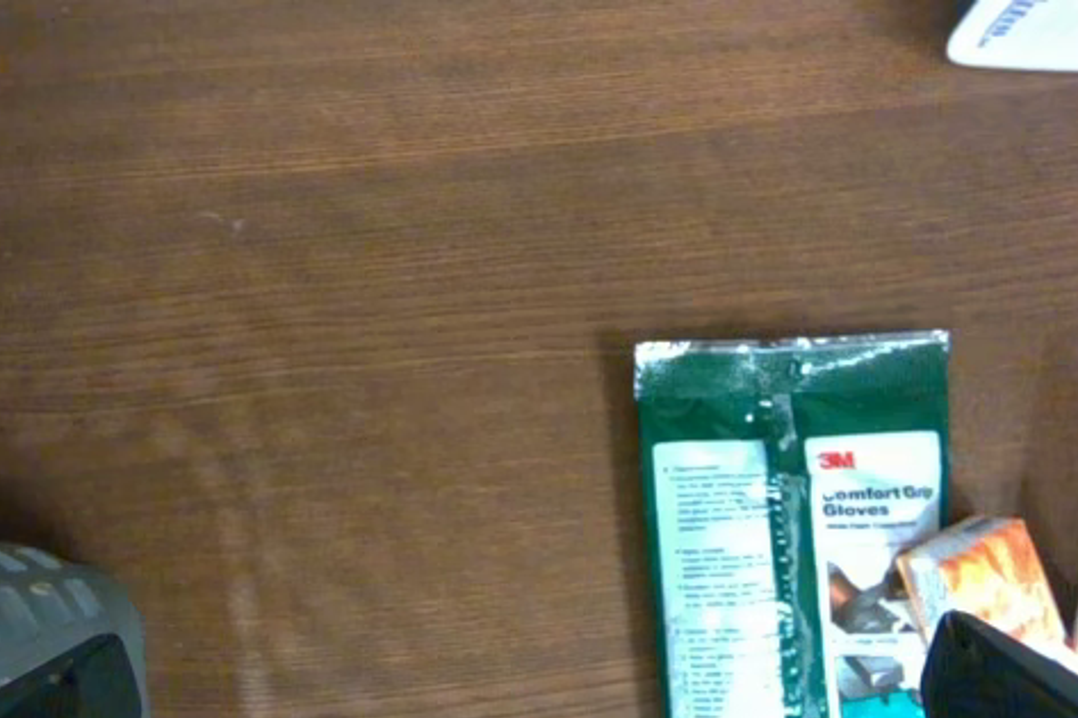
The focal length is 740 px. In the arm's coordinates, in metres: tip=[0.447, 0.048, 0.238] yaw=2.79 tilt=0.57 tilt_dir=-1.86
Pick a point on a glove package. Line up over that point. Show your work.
Glove package: at (796, 573)
Going straight down, the gripper lands at: (530, 544)
Error right in the picture ≈ 0.117 m
Error up in the picture ≈ -0.010 m
Picture right, in the arm's axes = (cos(yaw), sin(yaw)) = (cos(2.79), sin(2.79)) = (-0.939, 0.344)
Picture up, in the arm's axes = (-sin(yaw), cos(yaw)) = (-0.344, -0.939)
Move = error right · picture right + error up · picture up = 0.117 · (-0.939, 0.344) + (-0.010) · (-0.344, -0.939) = (-0.106, 0.050) m
New position = tip + move = (0.447, 0.048) + (-0.106, 0.050) = (0.341, 0.098) m
Distance to move = √((-0.106)² + 0.050²) = 0.117 m
Lined up before the move (within 0.02 m)? 0.117 ≥ 0.02, so no
